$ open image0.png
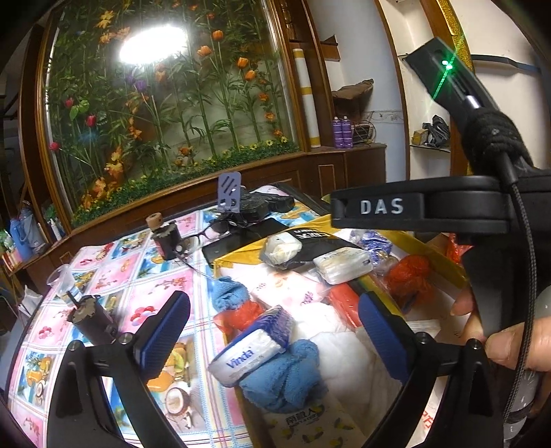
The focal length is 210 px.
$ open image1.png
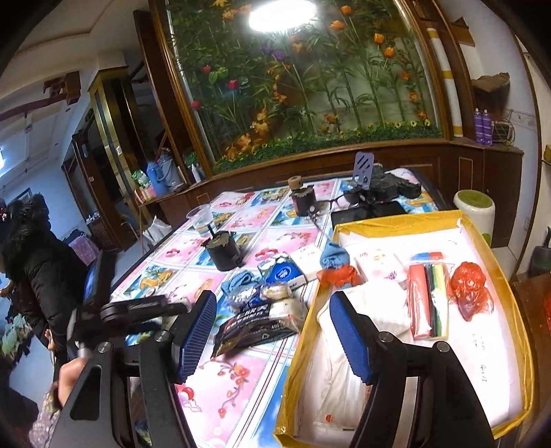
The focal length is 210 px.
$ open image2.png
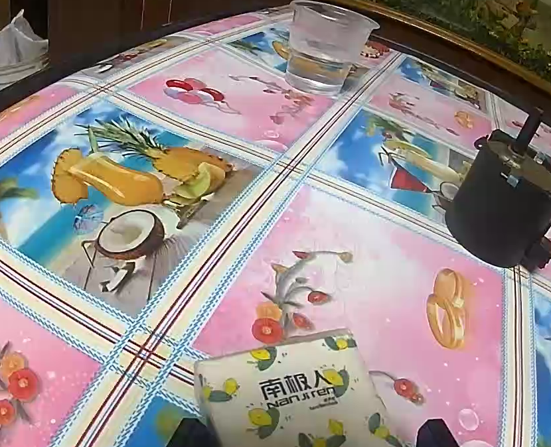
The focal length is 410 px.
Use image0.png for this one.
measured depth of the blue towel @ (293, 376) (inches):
4.2
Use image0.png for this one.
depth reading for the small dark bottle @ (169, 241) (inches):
14.8
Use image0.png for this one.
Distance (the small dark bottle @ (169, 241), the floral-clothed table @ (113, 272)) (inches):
7.3
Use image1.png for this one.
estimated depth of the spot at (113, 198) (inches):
119.9
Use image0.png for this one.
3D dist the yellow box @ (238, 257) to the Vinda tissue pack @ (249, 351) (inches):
7.3
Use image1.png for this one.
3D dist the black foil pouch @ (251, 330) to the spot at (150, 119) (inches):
106.1
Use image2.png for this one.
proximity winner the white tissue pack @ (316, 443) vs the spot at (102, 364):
white tissue pack @ (316, 443)
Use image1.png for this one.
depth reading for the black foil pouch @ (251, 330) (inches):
9.1
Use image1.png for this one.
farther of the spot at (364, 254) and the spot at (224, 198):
spot at (224, 198)
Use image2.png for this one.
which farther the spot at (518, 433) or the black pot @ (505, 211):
black pot @ (505, 211)
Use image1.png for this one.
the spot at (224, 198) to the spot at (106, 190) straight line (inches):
140.0
